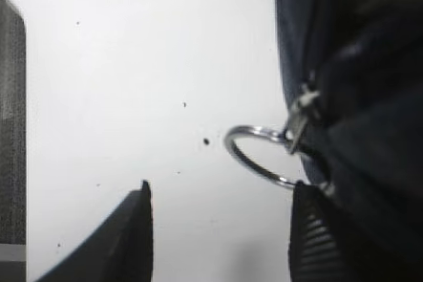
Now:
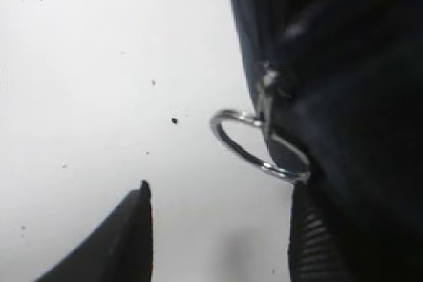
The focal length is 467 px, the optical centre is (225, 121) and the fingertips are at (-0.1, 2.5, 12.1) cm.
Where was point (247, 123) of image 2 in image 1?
[264, 138]
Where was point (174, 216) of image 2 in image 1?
[193, 231]
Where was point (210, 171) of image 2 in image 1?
[237, 190]
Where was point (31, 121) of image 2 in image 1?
[65, 139]
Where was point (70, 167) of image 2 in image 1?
[102, 186]
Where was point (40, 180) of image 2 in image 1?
[74, 197]
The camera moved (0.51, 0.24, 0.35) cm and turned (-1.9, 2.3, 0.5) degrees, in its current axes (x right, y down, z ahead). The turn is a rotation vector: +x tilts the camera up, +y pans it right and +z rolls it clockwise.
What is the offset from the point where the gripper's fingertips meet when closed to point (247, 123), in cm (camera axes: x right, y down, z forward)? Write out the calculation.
Same point in image 1: (264, 138)
Lens distortion: small
Without the rotation = (264, 138) rotated by (1.9, -2.3, -0.5) degrees = (245, 122)
Disparity in x = 245 - 247 = -2 px, too small to triangulate
Depth ≈ 19.7 cm
Right of the camera = (x - centre x) × depth / focal length = (247 - 225) × 19.7 / 467 = 0.9 cm
Down from the camera = (y - centre y) × depth / focal length = (123 - 121) × 19.7 / 467 = 0.1 cm
From the fingertips = (right, down, depth) - fingertips = (0.9, 0.1, 19.7) - (-0.1, 2.5, 12.1) = (1.0, -2.4, 7.6) cm
Between the fingers? no
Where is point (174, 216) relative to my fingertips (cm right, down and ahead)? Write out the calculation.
Same point in image 1: (193, 231)
Lens distortion: small
Without the rotation = (193, 231) rotated by (1.9, -2.3, -0.5) degrees = (175, 215)
Disparity in x = 175 - 174 = 1 px, too small to triangulate
Depth ≈ 19.1 cm
Right of the camera = (x - centre x) × depth / focal length = (174 - 225) × 19.1 / 467 = -2.1 cm
Down from the camera = (y - centre y) × depth / focal length = (216 - 121) × 19.1 / 467 = 3.9 cm
From the fingertips = (right, down, depth) - fingertips = (-2.1, 3.9, 19.1) - (-0.1, 2.5, 12.1) = (-2.0, 1.4, 7.0) cm
Between the fingers? no
